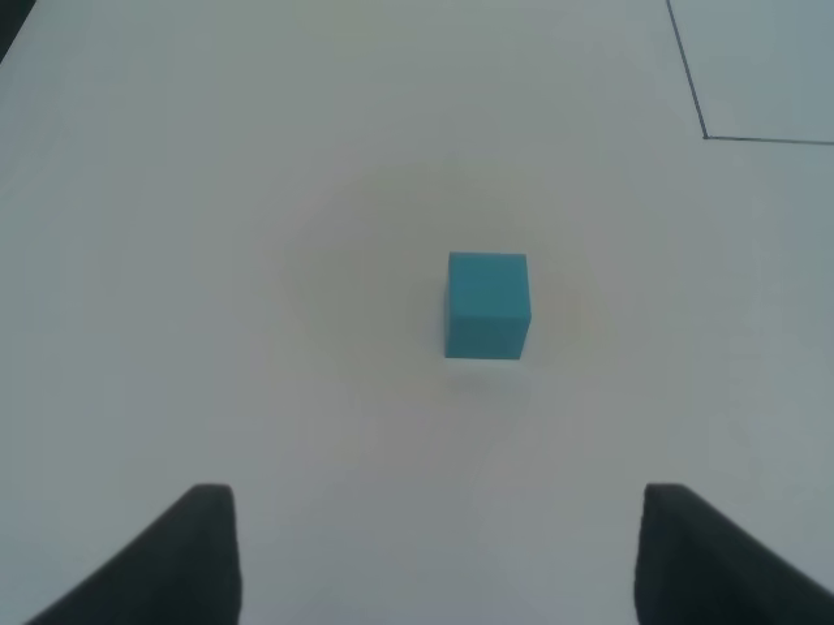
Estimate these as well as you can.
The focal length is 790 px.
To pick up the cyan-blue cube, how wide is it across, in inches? 1.6 inches.
